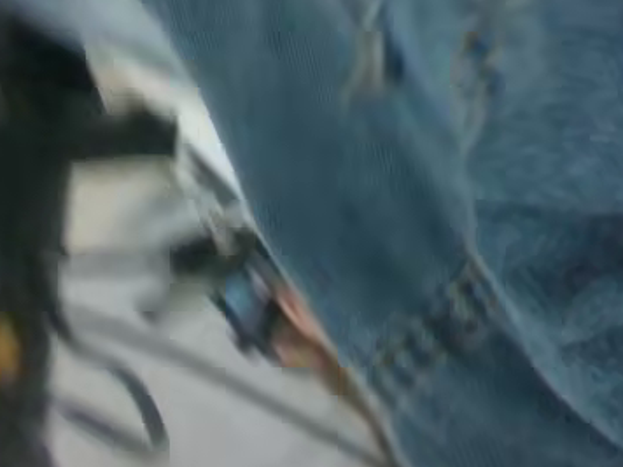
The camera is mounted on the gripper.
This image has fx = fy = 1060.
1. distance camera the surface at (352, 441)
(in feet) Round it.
10
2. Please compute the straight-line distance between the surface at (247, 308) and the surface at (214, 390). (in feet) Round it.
2
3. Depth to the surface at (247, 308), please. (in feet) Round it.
8
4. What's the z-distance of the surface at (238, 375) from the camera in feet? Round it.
10
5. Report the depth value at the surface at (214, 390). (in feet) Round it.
10
